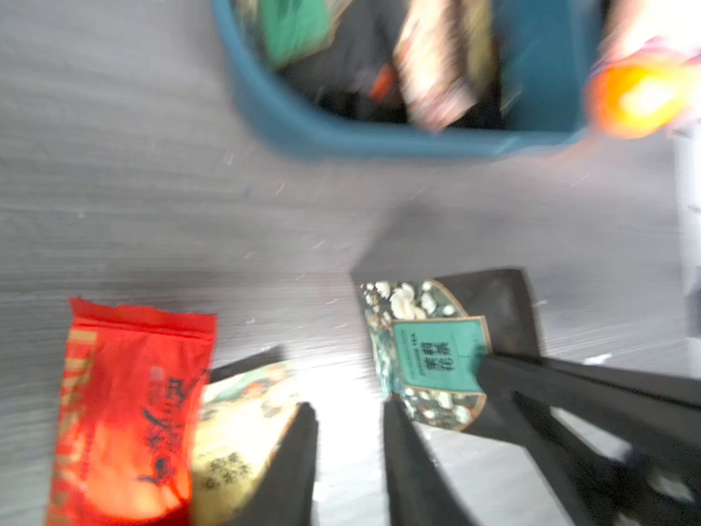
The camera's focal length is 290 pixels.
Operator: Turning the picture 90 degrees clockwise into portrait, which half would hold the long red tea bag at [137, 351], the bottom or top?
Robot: Top
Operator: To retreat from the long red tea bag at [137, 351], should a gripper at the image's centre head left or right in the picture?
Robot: Right
